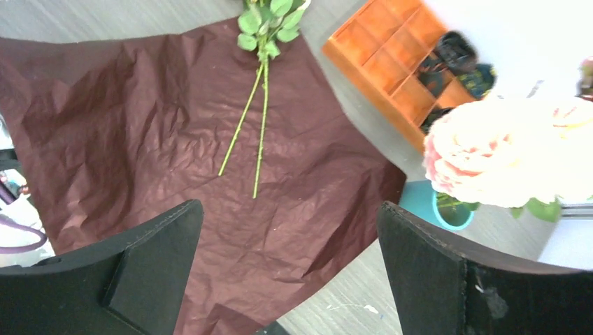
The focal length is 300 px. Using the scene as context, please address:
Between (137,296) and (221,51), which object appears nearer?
(137,296)

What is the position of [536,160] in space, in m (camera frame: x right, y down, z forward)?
(0.141, -0.006, 0.173)

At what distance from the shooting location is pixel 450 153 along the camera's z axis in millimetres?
186

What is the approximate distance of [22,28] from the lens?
483mm

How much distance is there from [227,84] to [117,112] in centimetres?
19.6

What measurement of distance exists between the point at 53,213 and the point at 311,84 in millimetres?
475

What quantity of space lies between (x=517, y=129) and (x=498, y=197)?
0.042 metres

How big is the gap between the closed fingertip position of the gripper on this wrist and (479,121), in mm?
131

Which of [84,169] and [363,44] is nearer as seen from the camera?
[84,169]

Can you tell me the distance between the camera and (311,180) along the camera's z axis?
56.0 cm

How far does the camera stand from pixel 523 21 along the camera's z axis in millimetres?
592

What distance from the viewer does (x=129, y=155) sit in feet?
1.539

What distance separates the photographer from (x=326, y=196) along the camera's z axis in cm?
54.9

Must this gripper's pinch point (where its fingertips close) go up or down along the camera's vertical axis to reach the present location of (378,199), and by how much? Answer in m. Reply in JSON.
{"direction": "down", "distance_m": 0.029}

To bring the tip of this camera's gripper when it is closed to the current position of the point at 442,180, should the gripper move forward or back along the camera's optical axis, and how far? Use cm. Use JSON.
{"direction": "forward", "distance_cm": 4.3}

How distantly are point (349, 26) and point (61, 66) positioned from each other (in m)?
0.526

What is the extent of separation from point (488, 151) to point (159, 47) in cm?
50.2

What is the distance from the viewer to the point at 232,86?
1.862 ft

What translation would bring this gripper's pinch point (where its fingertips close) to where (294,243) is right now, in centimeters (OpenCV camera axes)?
(0.5, 10.8, 38.0)

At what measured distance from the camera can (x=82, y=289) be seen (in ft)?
0.217

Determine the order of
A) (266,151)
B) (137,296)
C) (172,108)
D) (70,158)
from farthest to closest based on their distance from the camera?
1. (266,151)
2. (172,108)
3. (70,158)
4. (137,296)

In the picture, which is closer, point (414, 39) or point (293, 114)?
point (293, 114)

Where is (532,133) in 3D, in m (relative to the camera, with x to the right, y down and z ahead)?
(0.142, -0.022, 0.178)

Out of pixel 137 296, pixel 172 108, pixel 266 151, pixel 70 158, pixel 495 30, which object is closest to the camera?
pixel 137 296

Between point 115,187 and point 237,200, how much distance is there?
0.626 feet

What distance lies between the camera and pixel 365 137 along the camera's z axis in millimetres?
601

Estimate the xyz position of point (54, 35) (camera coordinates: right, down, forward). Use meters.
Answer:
(-0.394, -0.225, 0.494)
